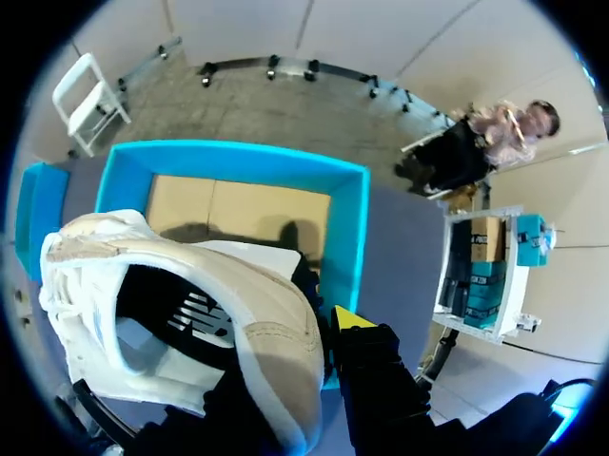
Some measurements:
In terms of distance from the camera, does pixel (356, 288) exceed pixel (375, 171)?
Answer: no
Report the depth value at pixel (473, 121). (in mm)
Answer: 806 mm
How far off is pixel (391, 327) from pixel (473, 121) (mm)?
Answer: 1270 mm
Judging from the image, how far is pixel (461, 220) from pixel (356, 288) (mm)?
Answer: 1356 mm
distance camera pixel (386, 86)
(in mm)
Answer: 1380 mm
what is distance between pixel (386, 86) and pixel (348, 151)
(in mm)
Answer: 895 mm
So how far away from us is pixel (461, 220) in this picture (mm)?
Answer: 1157 mm
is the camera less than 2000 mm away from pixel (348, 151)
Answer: yes
